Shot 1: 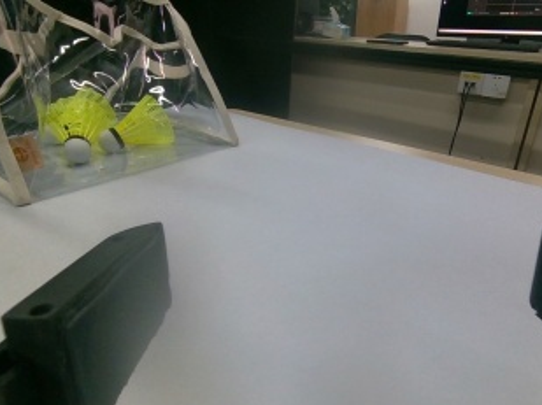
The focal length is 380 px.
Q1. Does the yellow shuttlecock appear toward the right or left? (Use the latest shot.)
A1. left

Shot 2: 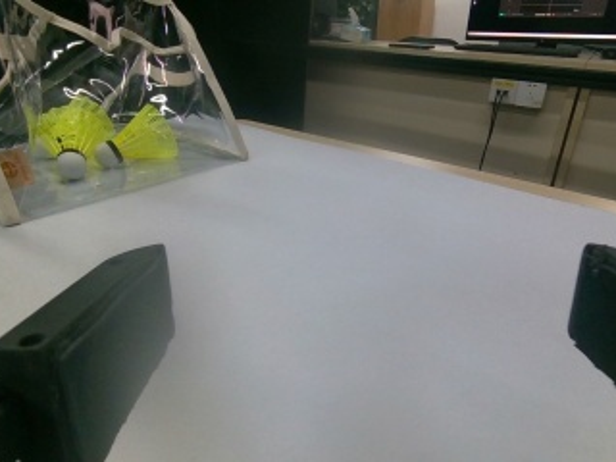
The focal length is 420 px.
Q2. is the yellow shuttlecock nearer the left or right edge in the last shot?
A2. left

